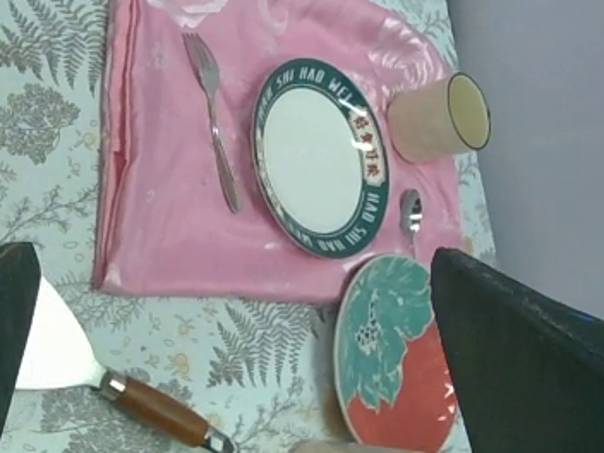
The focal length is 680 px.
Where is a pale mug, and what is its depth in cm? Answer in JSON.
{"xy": [441, 117], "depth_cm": 72.3}
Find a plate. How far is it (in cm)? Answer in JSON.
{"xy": [318, 151], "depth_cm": 67.6}
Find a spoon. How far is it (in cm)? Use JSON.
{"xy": [410, 199], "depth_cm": 75.9}
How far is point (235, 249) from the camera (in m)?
0.579
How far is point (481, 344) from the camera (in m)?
0.120
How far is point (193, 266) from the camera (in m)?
0.545
